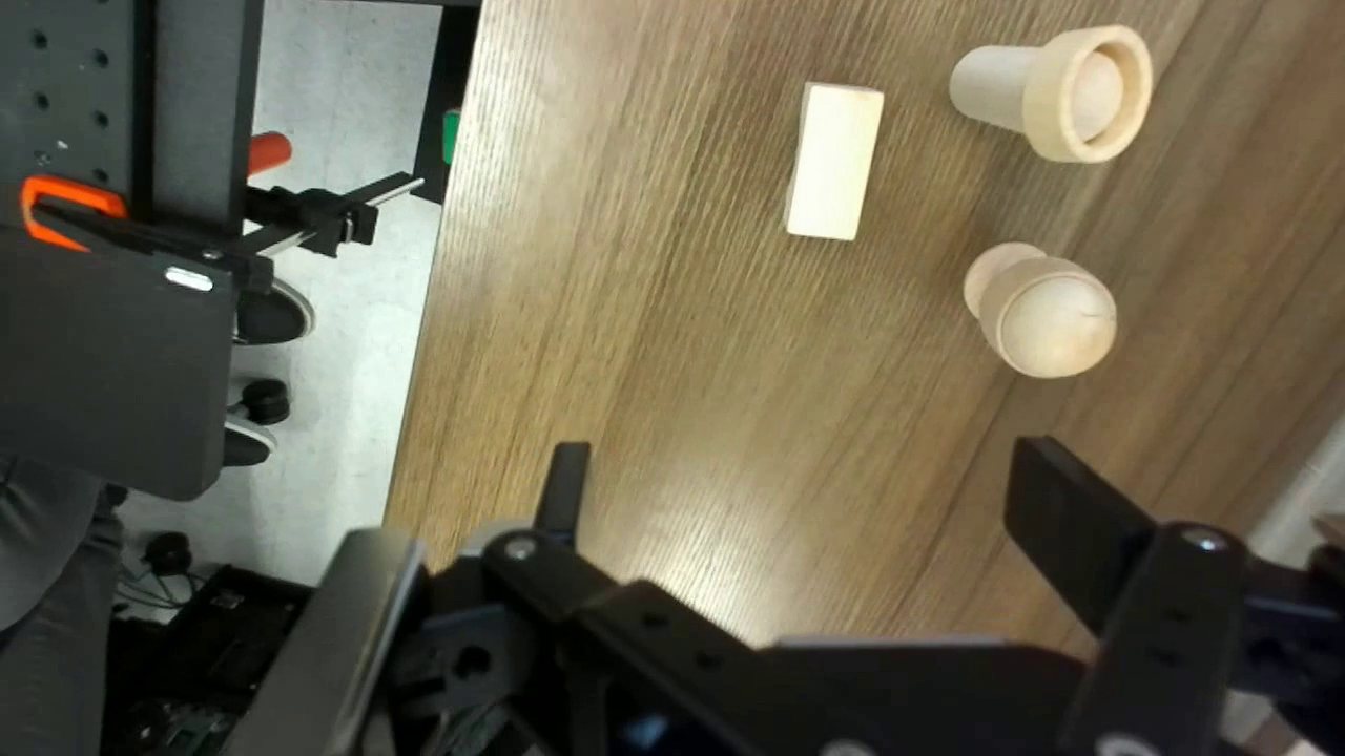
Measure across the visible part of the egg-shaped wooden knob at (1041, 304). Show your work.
True size ~ 4.5 cm
Endpoints: (1001, 357), (1074, 264)
Apparent size = sqrt((1074 - 1001)**2 + (357 - 264)**2) = 118 px
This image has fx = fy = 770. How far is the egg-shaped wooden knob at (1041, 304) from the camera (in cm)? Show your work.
Depth = focal length * true size / apparent size = 770 * 4.5 / 118 = 29.4 cm
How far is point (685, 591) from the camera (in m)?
0.45
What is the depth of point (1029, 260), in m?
0.32
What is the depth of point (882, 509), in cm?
42.0
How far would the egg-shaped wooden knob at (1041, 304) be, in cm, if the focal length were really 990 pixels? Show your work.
Depth = focal length * true size / apparent size = 990 * 4.5 / 118 = 37.8 cm
